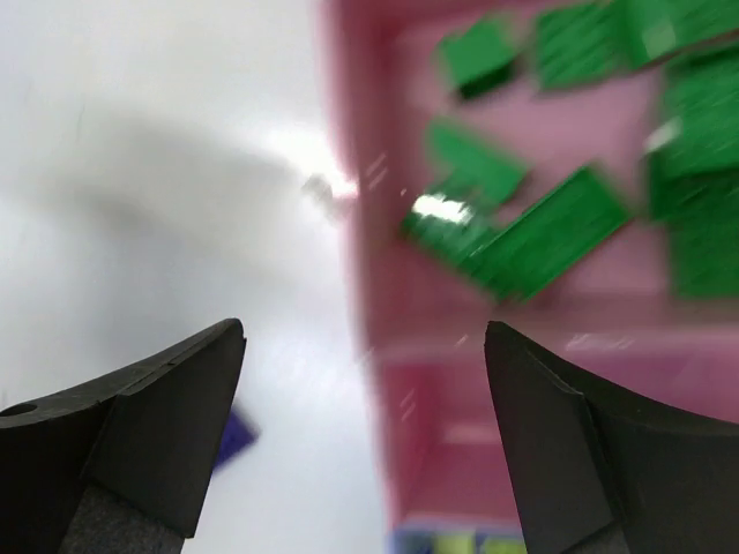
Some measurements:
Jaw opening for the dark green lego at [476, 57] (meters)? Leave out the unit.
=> 0.029
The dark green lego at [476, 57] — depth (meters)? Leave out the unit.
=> 0.191
